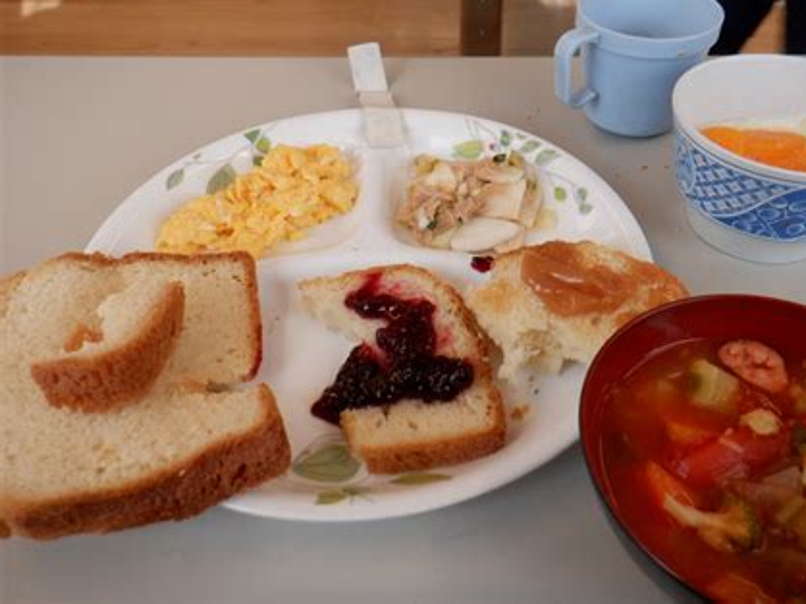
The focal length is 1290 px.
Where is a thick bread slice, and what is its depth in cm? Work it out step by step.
Pixel: (552, 329)
Endpoints: (483, 327), (681, 284)
Apparent size = sqrt((681 - 483)**2 + (327 - 284)**2) = 203 px
Physical size ~ 8.9 cm
Distance = focal length * physical size / apparent size = 1290 * 8.9 / 203 = 56.6 cm
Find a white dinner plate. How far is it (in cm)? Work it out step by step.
Pixel: (367, 246)
Endpoints: (263, 126), (498, 485)
Apparent size = sqrt((498 - 263)**2 + (485 - 126)**2) = 429 px
Physical size ~ 20.6 cm
Distance = focal length * physical size / apparent size = 1290 * 20.6 / 429 = 61.9 cm
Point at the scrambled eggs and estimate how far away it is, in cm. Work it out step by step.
Pixel: (265, 203)
Endpoints: (157, 246), (351, 170)
Apparent size = sqrt((351 - 157)**2 + (246 - 170)**2) = 208 px
Physical size ~ 10.4 cm
Distance = focal length * physical size / apparent size = 1290 * 10.4 / 208 = 64.5 cm
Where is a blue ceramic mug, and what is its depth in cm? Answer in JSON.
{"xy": [635, 51], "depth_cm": 65.5}
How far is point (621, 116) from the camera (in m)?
0.691
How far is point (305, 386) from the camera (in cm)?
56.9
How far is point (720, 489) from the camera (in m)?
0.462
